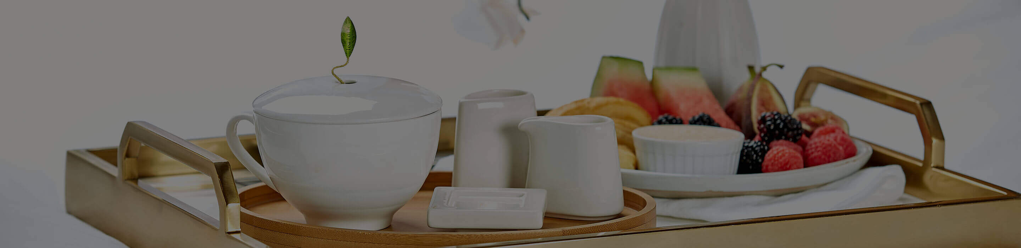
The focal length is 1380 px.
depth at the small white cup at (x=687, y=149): 890 mm.
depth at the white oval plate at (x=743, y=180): 867 mm.
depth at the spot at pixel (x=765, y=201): 871 mm.
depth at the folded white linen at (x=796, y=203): 867 mm.
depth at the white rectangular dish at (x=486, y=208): 725 mm.
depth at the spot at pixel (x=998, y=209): 818 mm.
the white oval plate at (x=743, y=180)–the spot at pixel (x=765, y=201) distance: 20 mm.
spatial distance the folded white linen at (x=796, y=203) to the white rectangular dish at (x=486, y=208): 238 mm.
